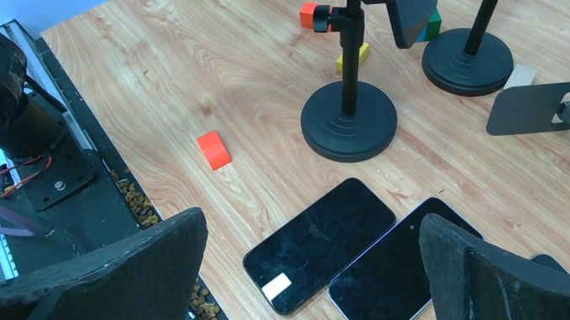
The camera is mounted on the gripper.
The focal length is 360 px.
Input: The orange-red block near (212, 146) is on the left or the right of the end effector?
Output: left
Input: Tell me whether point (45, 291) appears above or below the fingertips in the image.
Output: below
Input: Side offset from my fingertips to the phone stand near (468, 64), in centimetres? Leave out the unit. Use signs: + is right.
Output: 18.1
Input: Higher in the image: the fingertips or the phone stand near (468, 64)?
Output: the phone stand near (468, 64)
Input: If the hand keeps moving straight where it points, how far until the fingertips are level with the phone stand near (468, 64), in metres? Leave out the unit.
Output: 0.305
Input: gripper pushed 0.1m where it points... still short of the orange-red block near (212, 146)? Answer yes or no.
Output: yes
